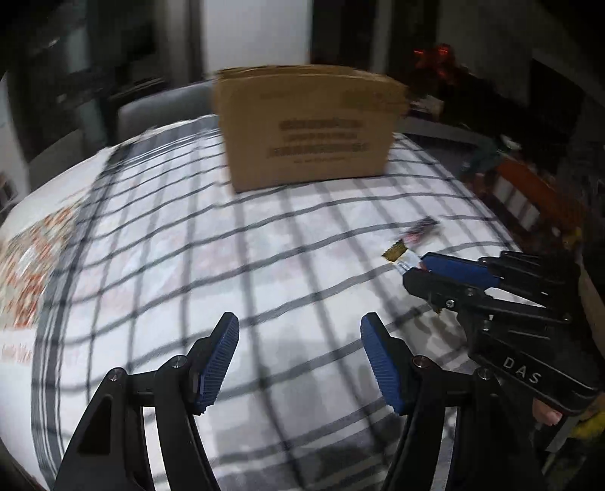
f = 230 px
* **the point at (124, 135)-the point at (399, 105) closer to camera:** the point at (399, 105)
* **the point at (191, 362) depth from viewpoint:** 3.0 inches
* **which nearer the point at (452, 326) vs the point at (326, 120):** the point at (452, 326)
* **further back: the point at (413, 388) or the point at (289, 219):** the point at (289, 219)
